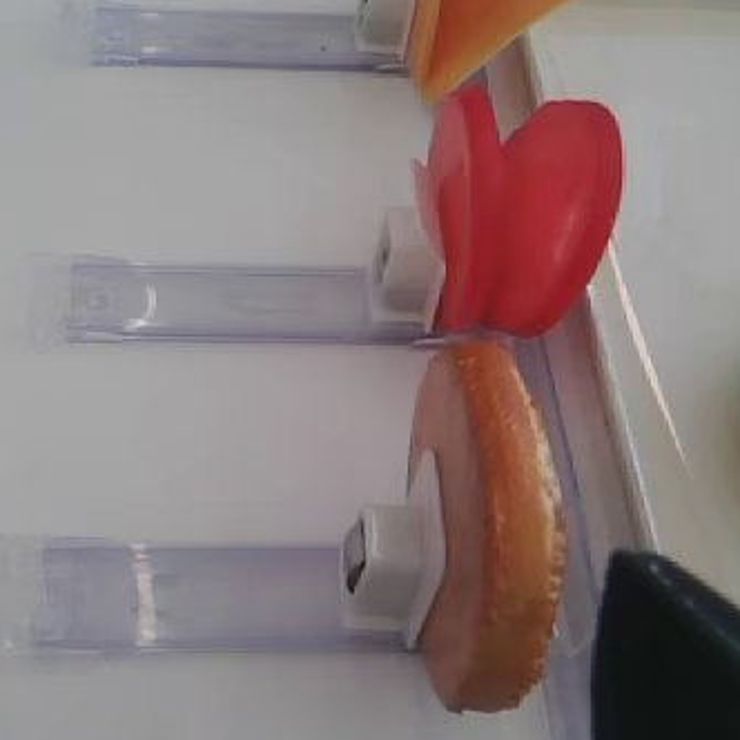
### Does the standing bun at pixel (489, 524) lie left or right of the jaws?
I'd say right.

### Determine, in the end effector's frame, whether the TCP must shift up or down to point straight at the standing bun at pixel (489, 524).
Go down.

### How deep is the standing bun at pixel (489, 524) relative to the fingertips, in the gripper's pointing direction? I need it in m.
Close to 0.114 metres.

